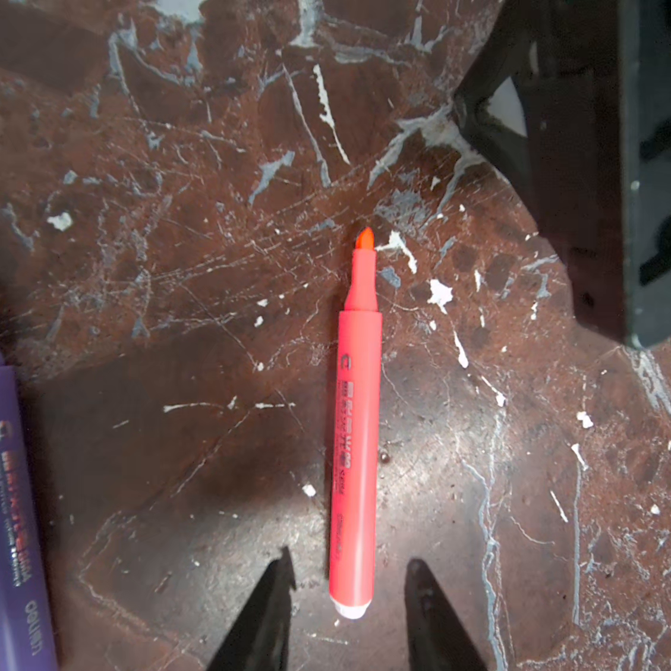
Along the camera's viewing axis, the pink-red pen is 134 millimetres out.
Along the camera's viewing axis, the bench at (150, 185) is 128 millimetres out.
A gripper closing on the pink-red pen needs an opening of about 15 millimetres.
